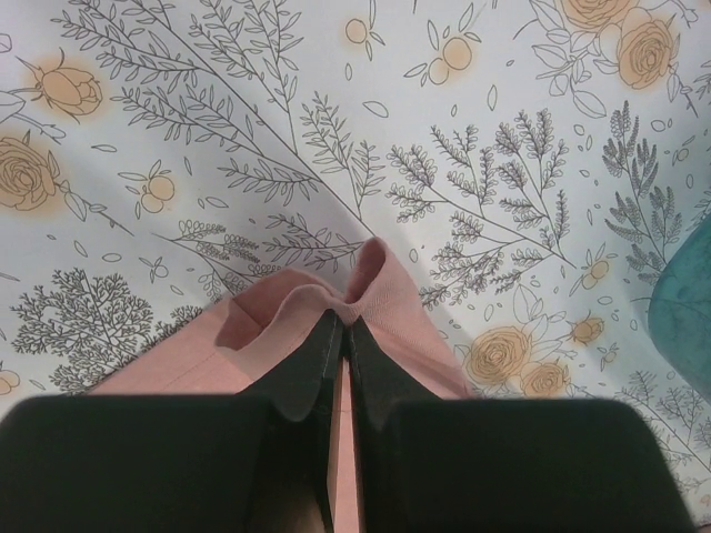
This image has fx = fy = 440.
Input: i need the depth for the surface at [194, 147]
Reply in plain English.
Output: The surface at [194, 147] has a depth from the camera of 17.0 cm.
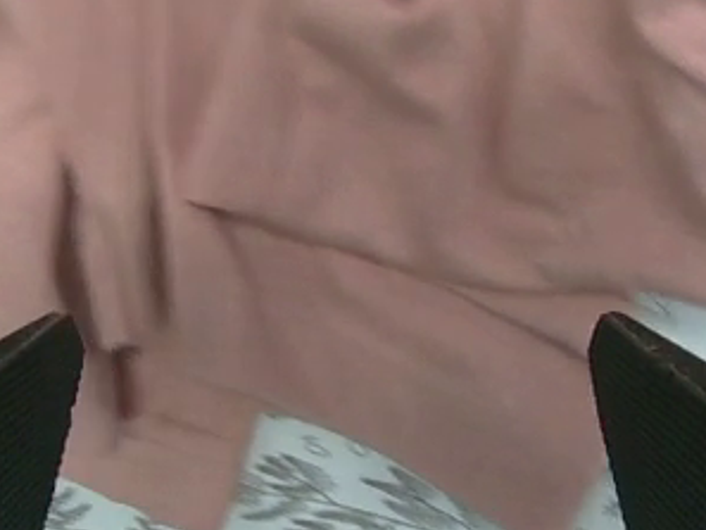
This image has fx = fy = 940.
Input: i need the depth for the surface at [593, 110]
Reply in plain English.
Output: The surface at [593, 110] has a depth from the camera of 19.2 cm.
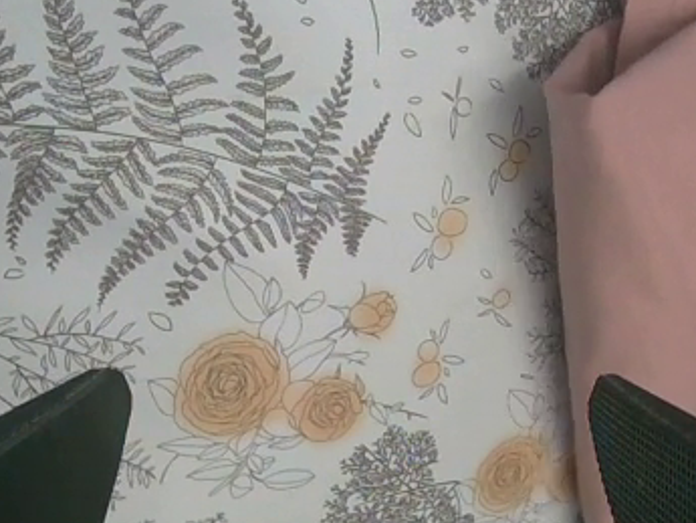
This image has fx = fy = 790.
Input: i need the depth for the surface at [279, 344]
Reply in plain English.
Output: The surface at [279, 344] has a depth from the camera of 27.2 cm.
